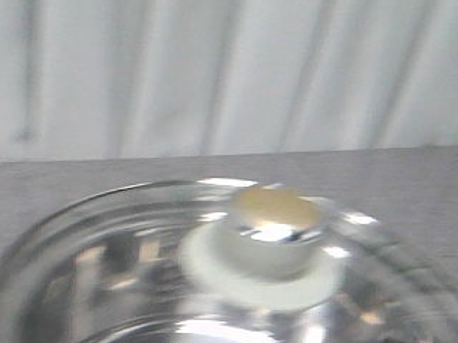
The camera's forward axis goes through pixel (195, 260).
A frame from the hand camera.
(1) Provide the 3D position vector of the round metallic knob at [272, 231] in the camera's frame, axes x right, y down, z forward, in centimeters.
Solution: 3.1, -1.2, 28.4
